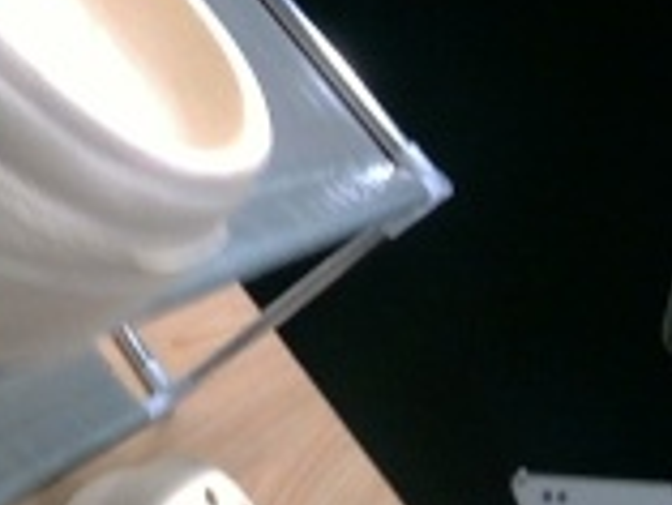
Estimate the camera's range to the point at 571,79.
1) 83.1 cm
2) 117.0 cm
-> 2
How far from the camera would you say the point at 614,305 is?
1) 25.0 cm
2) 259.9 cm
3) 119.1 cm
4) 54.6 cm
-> 3
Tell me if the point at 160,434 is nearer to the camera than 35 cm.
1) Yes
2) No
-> 2
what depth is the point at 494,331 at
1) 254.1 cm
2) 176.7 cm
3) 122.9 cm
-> 3
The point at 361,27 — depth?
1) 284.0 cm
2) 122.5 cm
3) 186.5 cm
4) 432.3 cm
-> 2
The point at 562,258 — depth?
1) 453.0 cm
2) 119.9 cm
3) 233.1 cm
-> 2
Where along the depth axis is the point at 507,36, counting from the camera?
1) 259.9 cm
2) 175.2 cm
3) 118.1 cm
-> 3
